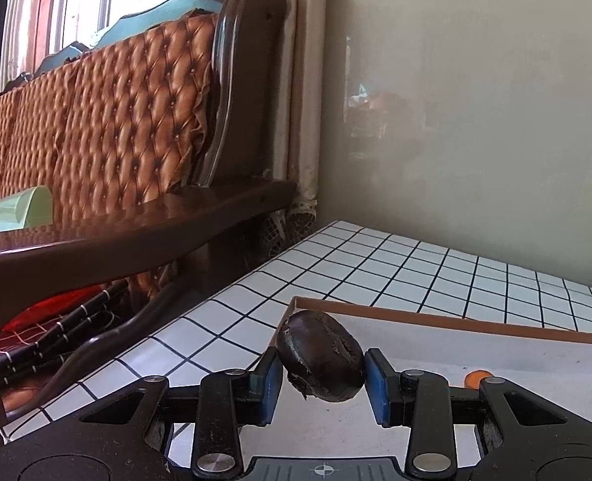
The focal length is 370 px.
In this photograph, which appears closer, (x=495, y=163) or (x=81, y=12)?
(x=495, y=163)

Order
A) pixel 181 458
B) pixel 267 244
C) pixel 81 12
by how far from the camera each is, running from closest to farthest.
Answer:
pixel 181 458 < pixel 267 244 < pixel 81 12

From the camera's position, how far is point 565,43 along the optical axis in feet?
1.231

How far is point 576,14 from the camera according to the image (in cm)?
34.8

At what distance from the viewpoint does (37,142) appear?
2.626 feet

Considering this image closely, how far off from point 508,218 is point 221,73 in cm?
48.3

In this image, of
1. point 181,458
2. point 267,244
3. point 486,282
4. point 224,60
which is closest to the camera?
point 181,458

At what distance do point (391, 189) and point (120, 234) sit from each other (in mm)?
430

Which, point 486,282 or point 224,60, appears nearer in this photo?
point 486,282

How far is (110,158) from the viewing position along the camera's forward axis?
23.19 inches

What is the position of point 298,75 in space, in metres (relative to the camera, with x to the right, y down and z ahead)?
(0.000, -0.273, 0.566)

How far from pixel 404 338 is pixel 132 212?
13.01 inches

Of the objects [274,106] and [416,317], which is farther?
[274,106]

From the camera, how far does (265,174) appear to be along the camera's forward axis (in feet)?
2.062

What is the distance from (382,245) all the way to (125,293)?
1.344 ft

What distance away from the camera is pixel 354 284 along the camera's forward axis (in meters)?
0.411

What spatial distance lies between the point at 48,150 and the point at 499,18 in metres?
0.988

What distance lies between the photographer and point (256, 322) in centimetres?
33.4

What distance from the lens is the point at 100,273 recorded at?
307 millimetres

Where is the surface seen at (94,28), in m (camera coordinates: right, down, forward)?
(-0.759, -0.797, 1.051)

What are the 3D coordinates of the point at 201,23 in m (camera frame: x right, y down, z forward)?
(-0.154, -0.344, 0.497)

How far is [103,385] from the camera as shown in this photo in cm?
23.7

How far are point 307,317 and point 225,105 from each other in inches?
17.21
